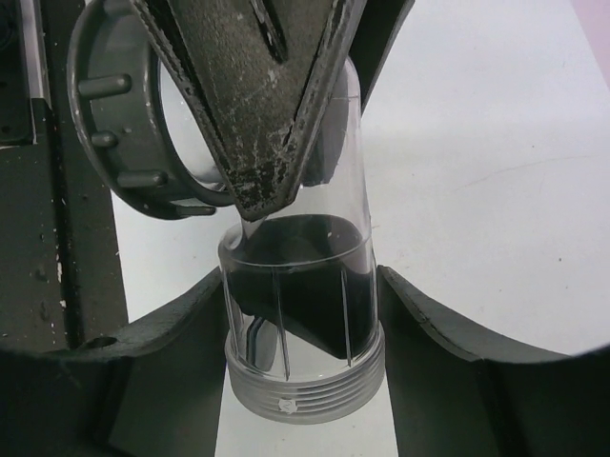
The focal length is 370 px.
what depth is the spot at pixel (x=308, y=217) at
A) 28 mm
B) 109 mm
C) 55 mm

B

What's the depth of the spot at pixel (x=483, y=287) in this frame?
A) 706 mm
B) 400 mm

B

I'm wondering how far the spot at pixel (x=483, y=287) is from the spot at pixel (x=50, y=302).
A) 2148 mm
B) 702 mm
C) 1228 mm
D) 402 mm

D

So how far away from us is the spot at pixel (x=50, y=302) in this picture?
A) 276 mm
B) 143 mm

A

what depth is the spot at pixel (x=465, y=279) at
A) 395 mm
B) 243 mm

A

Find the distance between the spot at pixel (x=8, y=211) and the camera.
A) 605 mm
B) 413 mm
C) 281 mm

C

